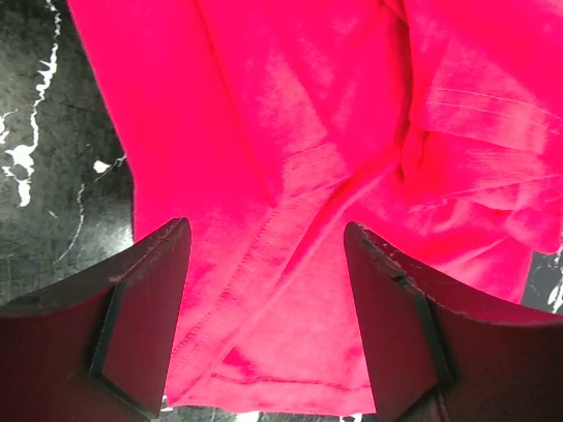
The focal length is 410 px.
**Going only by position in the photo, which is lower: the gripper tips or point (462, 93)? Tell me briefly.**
In the photo, the gripper tips appear lower than point (462, 93).

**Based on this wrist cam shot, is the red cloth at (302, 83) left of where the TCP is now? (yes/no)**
No

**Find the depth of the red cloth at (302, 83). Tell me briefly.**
201 millimetres from the camera.

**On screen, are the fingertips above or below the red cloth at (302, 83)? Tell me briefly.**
The fingertips appear below the red cloth at (302, 83) in the picture.

